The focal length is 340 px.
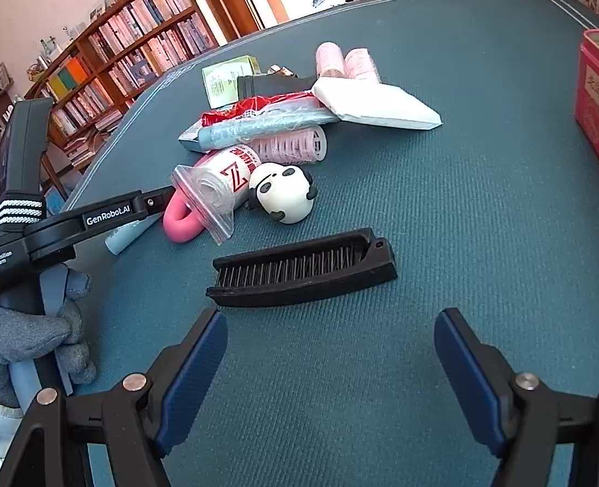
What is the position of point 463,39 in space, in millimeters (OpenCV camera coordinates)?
(164, -208, 264)

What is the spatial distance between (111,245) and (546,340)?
31.6 cm

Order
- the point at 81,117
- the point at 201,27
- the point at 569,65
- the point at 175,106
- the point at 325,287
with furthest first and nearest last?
the point at 81,117, the point at 201,27, the point at 175,106, the point at 569,65, the point at 325,287

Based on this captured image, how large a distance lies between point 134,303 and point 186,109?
1.010 feet

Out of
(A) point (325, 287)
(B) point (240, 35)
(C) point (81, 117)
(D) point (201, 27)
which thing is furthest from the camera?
(C) point (81, 117)

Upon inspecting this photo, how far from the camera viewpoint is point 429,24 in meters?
0.311

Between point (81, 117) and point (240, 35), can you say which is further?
point (81, 117)

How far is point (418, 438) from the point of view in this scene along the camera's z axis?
0.107 metres

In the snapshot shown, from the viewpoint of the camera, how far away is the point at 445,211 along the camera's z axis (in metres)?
0.163

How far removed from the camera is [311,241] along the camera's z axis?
16.7 cm

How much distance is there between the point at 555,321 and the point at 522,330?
0.051 feet

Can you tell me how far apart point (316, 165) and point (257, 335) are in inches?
4.96

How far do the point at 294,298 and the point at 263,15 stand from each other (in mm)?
1868

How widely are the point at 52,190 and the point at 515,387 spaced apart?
304.7 cm

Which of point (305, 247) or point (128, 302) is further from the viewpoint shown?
point (128, 302)

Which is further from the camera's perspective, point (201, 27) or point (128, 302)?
point (201, 27)

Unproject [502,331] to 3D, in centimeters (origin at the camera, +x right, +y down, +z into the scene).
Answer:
(8.3, 3.8, 11.6)

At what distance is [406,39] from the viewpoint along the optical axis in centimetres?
30.3

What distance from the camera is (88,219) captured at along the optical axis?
0.557 feet

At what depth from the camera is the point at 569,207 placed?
0.423ft

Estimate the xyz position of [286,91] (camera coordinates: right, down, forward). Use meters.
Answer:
(-0.013, -0.129, 0.264)

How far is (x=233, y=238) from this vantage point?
21.9 centimetres

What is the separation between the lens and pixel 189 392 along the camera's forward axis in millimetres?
82
